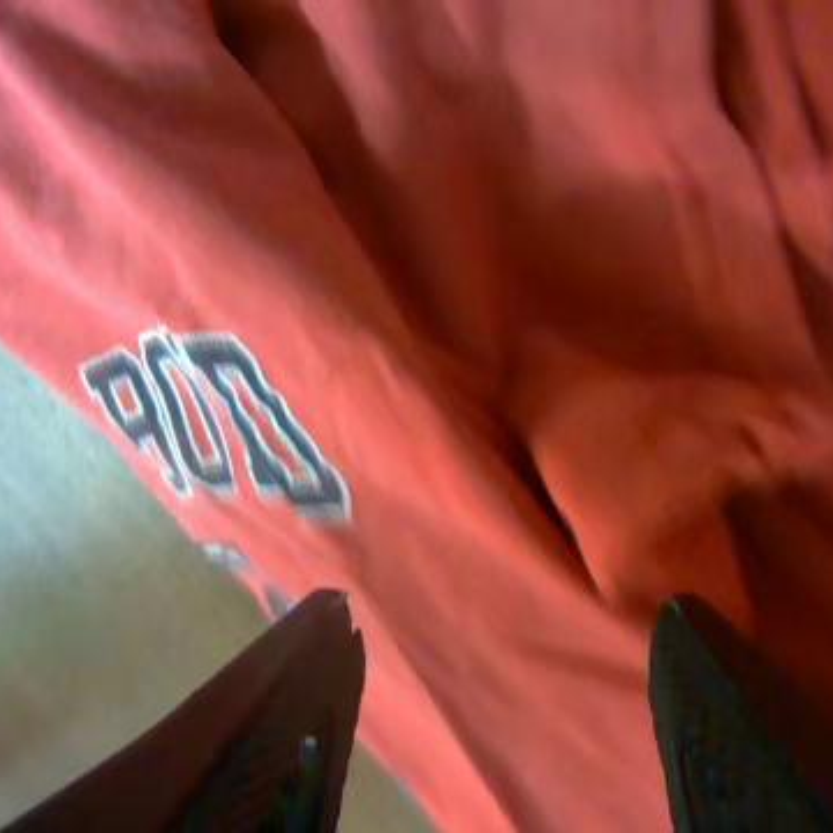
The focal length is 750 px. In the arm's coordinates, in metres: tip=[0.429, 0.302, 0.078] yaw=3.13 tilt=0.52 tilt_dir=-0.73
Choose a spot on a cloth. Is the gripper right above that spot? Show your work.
Cloth: at (568, 308)
Where the gripper would land: (582, 604)
Error right in the picture ≈ -0.016 m
Error up in the picture ≈ 0.051 m
Picture right, in the arm's axes = (cos(yaw), sin(yaw)) = (cos(3.13), sin(3.13)) = (-1.000, 0.012)
Picture up, in the arm's axes = (-sin(yaw), cos(yaw)) = (-0.012, -1.000)
Move = error right × picture right + error up × picture up = -0.016 × (-1.000, 0.012) + 0.051 × (-0.012, -1.000) = (0.015, -0.051) m
New position = tip + move = (0.429, 0.302) + (0.015, -0.051) = (0.444, 0.251) m
Length of the move = √(0.015² + (-0.051)²) = 0.053 m
Lined up (within 0.02 m)? 0.053 ≥ 0.02, so no
